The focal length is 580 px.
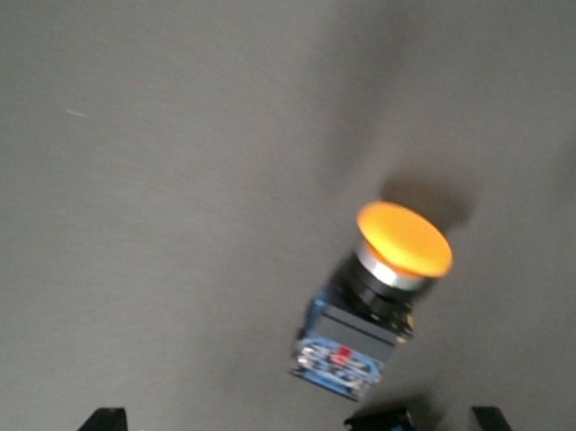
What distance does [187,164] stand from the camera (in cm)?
24.6

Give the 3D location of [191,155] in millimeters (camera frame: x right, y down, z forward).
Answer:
(-39, -25, 244)

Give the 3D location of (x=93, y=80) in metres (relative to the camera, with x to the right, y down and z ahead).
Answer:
(-0.077, -0.054, 0.237)

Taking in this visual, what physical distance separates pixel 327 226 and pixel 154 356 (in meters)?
0.111

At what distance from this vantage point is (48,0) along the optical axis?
0.228 meters

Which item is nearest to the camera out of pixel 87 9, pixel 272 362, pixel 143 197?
pixel 87 9

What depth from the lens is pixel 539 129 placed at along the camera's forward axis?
220 millimetres

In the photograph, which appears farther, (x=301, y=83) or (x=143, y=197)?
(x=143, y=197)

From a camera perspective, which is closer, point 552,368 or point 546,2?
point 546,2

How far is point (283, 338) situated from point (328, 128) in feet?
0.338

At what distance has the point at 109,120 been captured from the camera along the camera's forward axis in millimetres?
243

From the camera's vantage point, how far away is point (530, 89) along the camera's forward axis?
8.48 inches

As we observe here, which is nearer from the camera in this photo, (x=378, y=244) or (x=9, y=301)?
(x=378, y=244)

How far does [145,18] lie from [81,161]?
0.067 m

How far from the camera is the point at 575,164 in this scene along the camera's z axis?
224 millimetres

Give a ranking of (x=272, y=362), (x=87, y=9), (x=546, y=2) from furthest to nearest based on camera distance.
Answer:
(x=272, y=362) > (x=87, y=9) > (x=546, y=2)

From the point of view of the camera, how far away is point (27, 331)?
291 millimetres

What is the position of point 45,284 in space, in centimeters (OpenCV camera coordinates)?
(-11.3, 3.3, 27.9)

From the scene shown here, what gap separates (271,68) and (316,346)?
4.45 inches

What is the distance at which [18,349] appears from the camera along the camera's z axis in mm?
296

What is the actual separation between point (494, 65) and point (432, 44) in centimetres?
2.5

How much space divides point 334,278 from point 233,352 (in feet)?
0.210

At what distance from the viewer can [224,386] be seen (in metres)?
0.288
